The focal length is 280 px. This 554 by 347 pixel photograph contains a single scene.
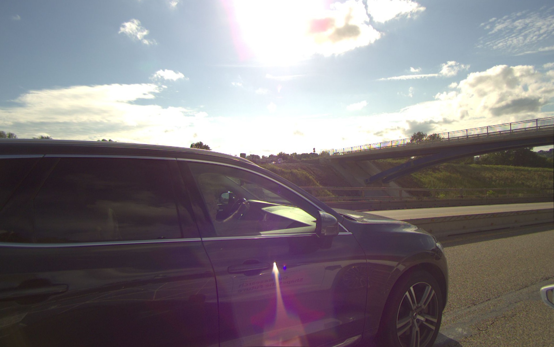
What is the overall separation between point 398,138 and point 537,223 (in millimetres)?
40877

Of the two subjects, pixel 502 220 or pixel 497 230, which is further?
pixel 502 220

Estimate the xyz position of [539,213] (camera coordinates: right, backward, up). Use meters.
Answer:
(9.62, -10.49, -1.35)

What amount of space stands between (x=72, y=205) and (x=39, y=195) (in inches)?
25.6

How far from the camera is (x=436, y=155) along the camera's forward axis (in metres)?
44.9

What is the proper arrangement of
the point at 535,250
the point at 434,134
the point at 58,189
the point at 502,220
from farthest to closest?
the point at 434,134 → the point at 502,220 → the point at 535,250 → the point at 58,189

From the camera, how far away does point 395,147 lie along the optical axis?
48.3 metres

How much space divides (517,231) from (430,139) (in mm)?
39275

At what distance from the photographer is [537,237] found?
7172 millimetres

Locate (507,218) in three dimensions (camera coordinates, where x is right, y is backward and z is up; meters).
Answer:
(7.48, -9.29, -1.34)

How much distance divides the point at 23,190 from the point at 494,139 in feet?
156

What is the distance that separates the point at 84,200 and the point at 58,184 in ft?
1.98

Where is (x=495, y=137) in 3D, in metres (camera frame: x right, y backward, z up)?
(27.03, -35.43, 4.58)

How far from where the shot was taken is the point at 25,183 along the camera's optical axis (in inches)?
54.9

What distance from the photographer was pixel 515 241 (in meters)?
6.73

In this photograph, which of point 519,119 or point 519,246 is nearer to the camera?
point 519,246

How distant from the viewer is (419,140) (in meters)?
47.5

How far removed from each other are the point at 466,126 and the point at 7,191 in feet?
151

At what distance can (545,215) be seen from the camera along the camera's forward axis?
34.8 feet

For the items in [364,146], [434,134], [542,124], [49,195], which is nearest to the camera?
[49,195]

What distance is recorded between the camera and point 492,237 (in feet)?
23.6

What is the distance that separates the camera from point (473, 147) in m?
40.1
